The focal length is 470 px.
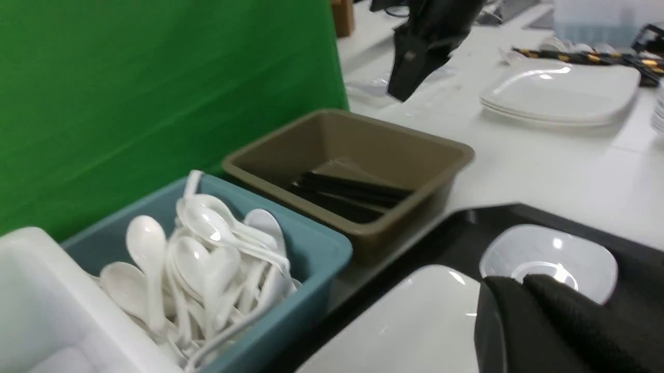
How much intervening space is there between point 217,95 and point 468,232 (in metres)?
0.387

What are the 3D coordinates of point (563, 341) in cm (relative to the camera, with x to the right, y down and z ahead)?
(4.4, 2.8, 9.0)

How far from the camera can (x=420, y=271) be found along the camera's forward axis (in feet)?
1.725

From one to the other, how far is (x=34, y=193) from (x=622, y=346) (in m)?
0.576

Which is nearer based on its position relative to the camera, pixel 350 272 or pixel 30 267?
pixel 30 267

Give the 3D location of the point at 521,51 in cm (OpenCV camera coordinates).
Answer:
(44.6, -33.6, 112.1)

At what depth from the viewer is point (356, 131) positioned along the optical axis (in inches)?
29.42

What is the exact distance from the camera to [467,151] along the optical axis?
2.008 ft

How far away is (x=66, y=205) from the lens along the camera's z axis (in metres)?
0.547

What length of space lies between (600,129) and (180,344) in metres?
0.729

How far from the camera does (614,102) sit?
818mm

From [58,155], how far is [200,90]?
19.1 centimetres

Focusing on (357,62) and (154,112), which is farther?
(357,62)

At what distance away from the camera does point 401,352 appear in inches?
18.12

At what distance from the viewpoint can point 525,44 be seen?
1.200 metres

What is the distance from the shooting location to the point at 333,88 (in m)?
0.824

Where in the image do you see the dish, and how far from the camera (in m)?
(550,249), 0.529 m

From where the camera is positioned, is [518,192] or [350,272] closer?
[350,272]
